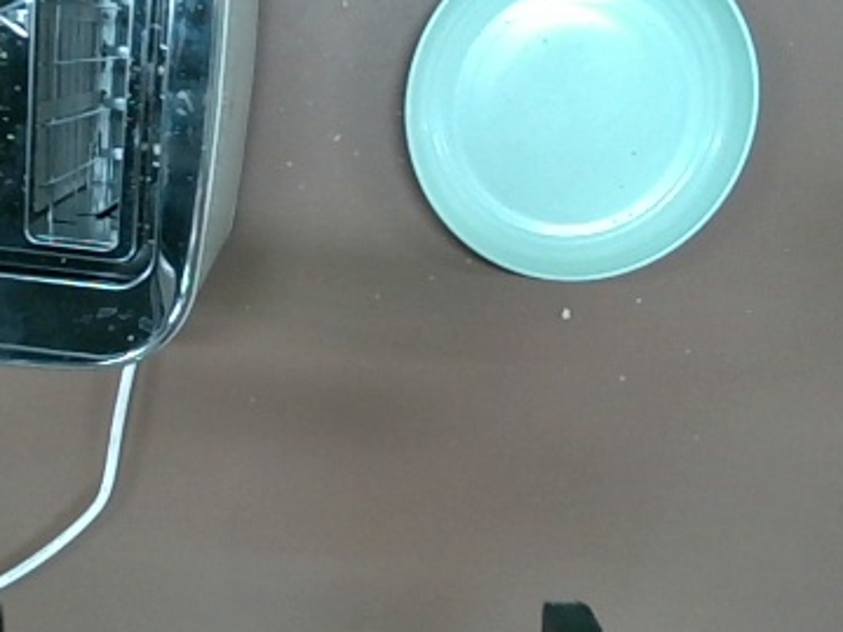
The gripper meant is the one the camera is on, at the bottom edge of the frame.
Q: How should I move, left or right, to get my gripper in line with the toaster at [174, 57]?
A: left
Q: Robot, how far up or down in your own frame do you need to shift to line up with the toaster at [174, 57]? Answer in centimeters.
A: up: 13.0 cm
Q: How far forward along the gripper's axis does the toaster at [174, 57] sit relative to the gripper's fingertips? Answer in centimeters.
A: roughly 19.3 cm
